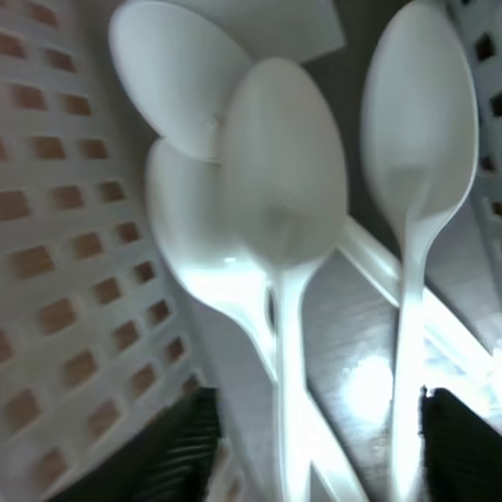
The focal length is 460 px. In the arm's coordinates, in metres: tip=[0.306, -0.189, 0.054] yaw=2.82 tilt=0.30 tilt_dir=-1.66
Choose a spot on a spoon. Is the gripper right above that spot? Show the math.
Spoon: pixel (420, 112)
Where the gripper would land: (323, 321)
Error right in the picture ≈ 0.027 m
Error up in the picture ≈ 0.068 m
Picture right, in the arm's axes = (cos(yaw), sin(yaw)) = (cos(2.82), sin(2.82)) = (-0.949, 0.316)
Picture up, in the arm's axes = (-sin(yaw), cos(yaw)) = (-0.316, -0.949)
Move = error right * picture right + error up * picture up = 0.027 * (-0.949, 0.316) + 0.068 * (-0.316, -0.949) = (-0.047, -0.056) m
Goal = tip + move = (0.306, -0.189) + (-0.047, -0.056) = (0.259, -0.245) m
Distance to move = sqrt((-0.047)^2 + (-0.056)^2) = 0.073 m
Lined up (within 0.02 m)? 0.073 >= 0.02, so no
